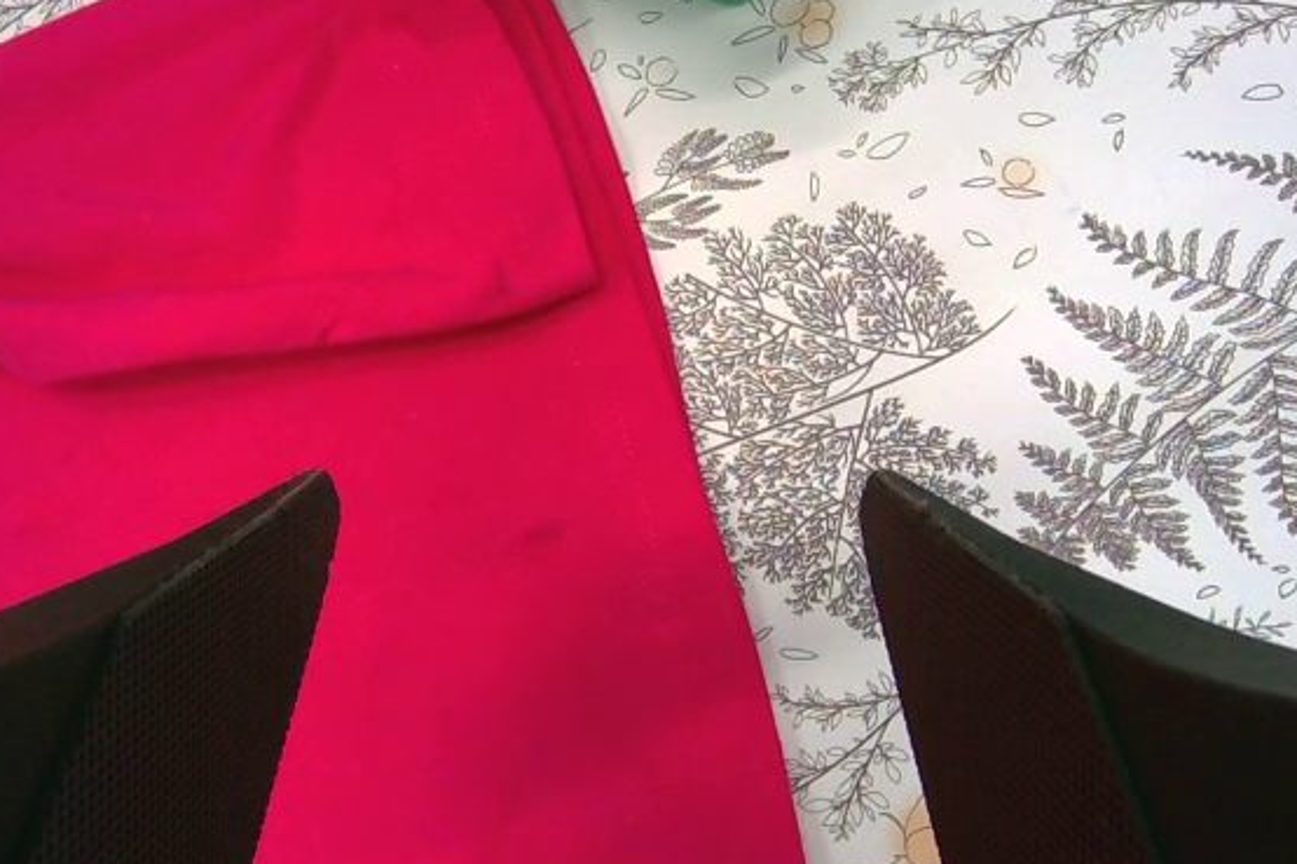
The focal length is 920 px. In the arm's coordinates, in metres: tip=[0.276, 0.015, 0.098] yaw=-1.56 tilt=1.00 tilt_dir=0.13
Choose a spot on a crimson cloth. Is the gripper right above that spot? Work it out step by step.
Crimson cloth: pixel (284, 211)
Going straight down, the gripper lands at: (664, 490)
Offset right in the picture ≈ -0.103 m
Offset up in the picture ≈ 0.076 m
Picture right, in the arm's axes = (cos(yaw), sin(yaw)) = (cos(-1.56), sin(-1.56)) = (0.011, -1.000)
Picture up, in the arm's axes = (-sin(yaw), cos(yaw)) = (1.000, 0.011)
Move = offset right × picture right + offset up × picture up = -0.103 × (0.011, -1.000) + 0.076 × (1.000, 0.011) = (0.075, 0.104) m
Target = tip + move = (0.276, 0.015) + (0.075, 0.104) = (0.351, 0.119) m
Distance to move = √(0.075² + 0.104²) = 0.128 m
Lined up (within 0.02 m)? 0.128 ≥ 0.02, so no
